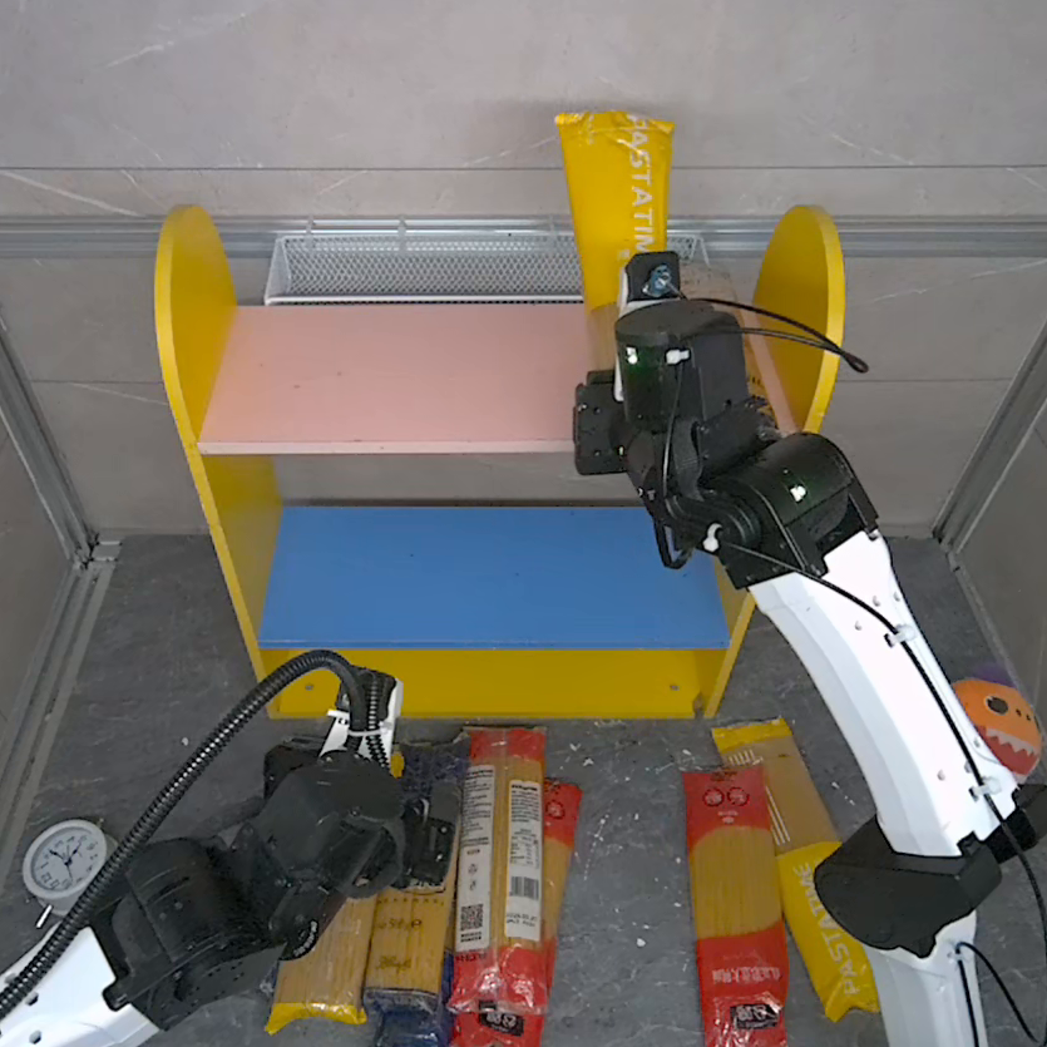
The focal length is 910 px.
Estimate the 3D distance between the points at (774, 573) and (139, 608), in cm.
88.7
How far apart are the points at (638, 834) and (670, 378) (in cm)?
58.1
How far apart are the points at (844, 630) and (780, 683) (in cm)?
61.7
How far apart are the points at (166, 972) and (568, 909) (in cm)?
52.9
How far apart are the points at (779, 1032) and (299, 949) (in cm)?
50.2
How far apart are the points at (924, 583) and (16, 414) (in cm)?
115.1
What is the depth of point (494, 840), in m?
0.894
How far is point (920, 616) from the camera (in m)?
1.152
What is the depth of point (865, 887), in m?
0.547
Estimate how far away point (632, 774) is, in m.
1.009
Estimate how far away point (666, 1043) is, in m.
0.823
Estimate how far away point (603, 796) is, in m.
0.986
